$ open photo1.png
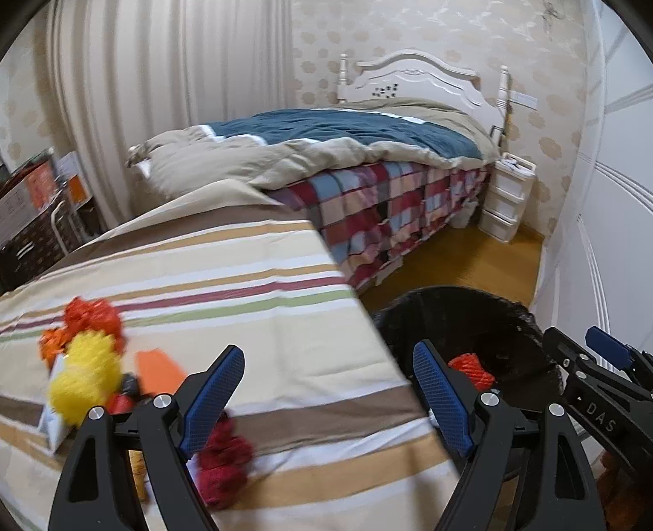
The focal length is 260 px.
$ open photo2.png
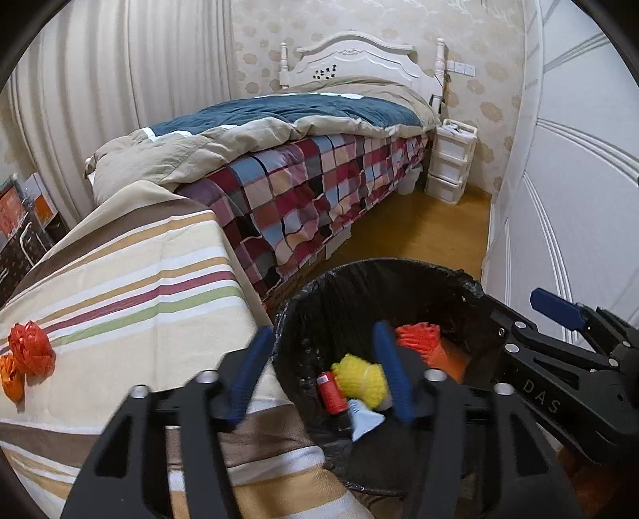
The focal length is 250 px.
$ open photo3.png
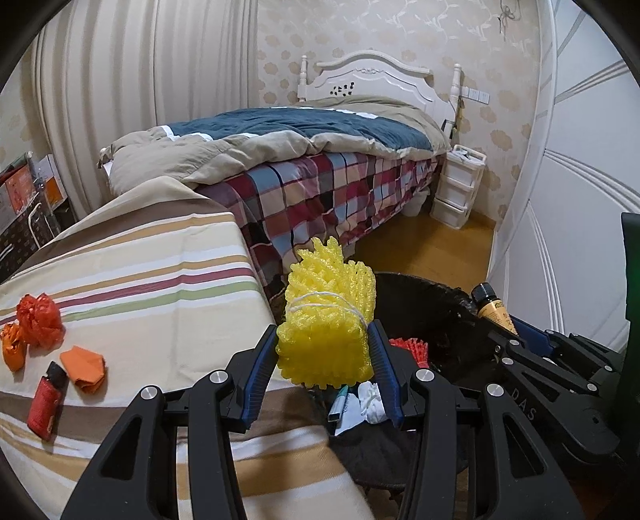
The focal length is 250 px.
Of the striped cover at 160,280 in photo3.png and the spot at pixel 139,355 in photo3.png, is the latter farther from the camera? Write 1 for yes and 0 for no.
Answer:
0
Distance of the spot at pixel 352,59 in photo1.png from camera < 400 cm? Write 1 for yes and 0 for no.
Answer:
1
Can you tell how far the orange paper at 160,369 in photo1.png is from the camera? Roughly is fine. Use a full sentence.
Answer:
As far as I can tell, the orange paper at 160,369 in photo1.png is 15 cm from the camera.
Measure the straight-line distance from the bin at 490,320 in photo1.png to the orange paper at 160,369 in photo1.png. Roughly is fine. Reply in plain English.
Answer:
Straight-line distance, the bin at 490,320 in photo1.png to the orange paper at 160,369 in photo1.png: 41 cm.
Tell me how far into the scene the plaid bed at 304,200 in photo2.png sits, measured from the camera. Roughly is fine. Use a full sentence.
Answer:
The estimated depth of the plaid bed at 304,200 in photo2.png from the camera is 63 cm.
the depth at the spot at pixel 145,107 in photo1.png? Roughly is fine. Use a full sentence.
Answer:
The spot at pixel 145,107 in photo1.png lies at roughly 124 cm from the camera.
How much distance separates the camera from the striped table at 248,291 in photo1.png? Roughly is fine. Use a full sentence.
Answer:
Measured from the camera, the striped table at 248,291 in photo1.png is 23 cm away.
